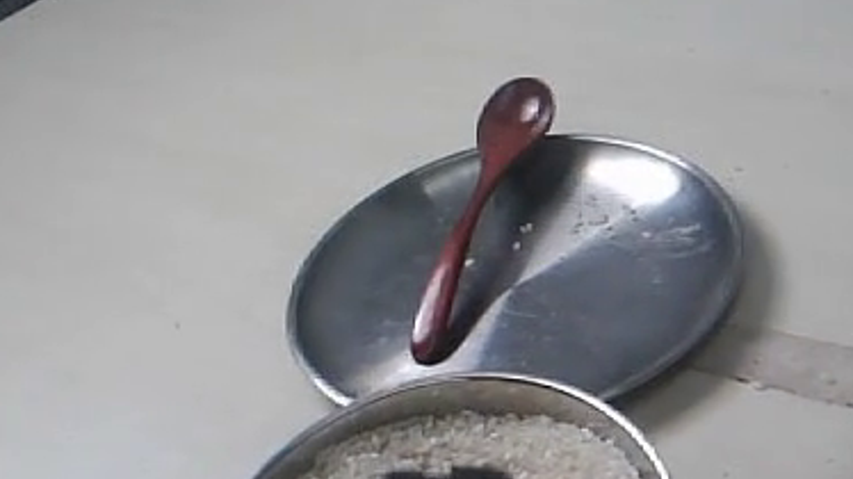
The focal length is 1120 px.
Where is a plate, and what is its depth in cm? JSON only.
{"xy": [603, 268], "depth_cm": 49.7}
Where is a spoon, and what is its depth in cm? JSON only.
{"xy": [516, 115], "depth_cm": 56.9}
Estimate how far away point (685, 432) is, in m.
0.411
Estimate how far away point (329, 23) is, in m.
0.810
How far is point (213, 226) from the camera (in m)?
0.617
